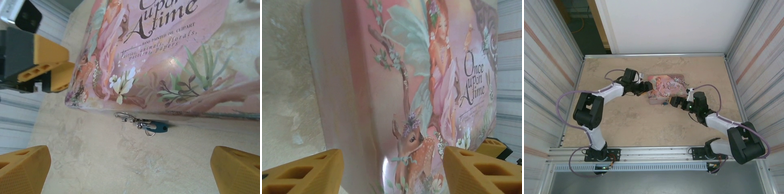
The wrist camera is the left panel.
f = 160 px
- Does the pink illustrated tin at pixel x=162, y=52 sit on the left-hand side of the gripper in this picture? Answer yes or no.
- No.
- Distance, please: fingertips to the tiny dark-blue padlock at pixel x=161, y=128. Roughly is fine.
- The fingertips are 9 cm from the tiny dark-blue padlock at pixel x=161, y=128.
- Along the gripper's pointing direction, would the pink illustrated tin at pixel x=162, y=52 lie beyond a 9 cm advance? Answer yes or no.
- No.
